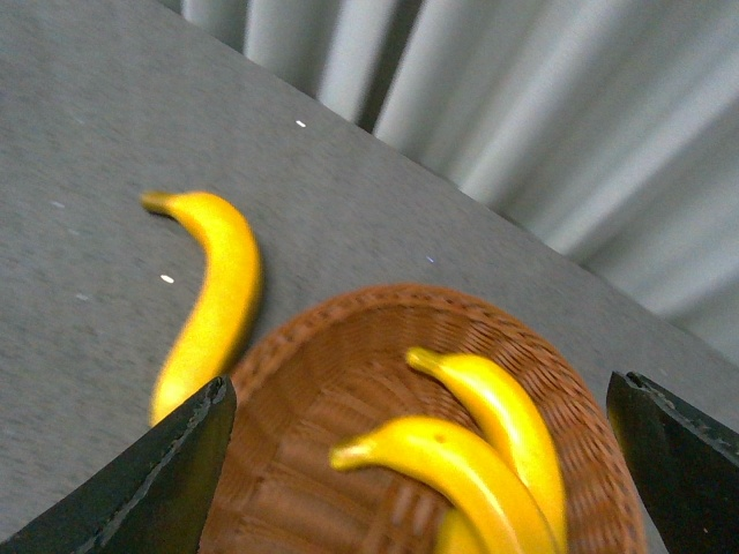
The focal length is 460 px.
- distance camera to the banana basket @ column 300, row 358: 0.281 meters
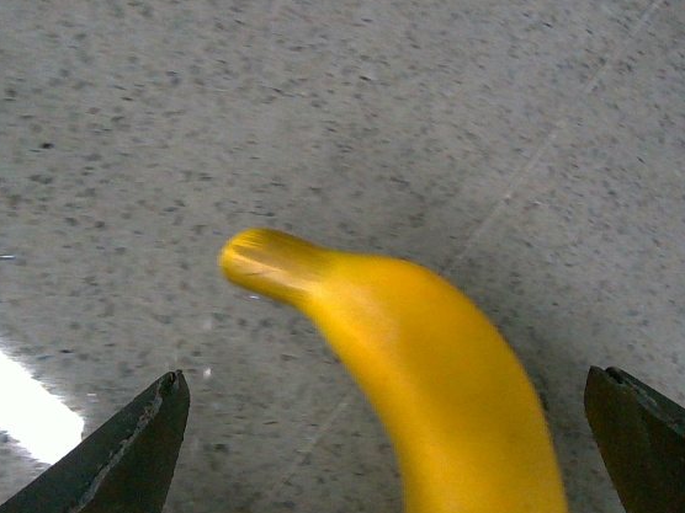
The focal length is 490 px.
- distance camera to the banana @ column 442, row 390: 0.112 meters
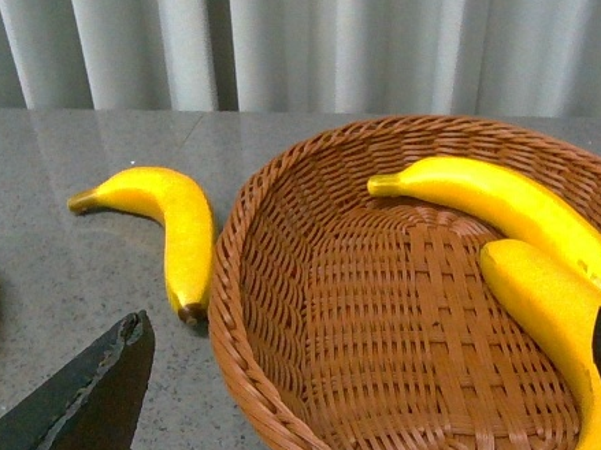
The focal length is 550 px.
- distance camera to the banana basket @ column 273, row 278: 0.314 meters
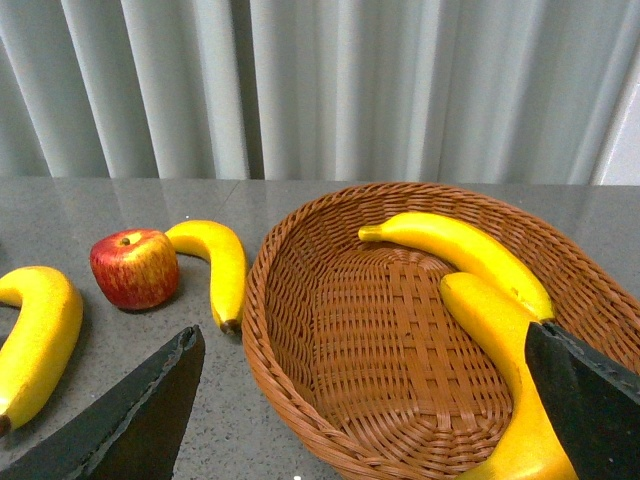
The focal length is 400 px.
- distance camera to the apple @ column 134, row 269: 0.329 meters
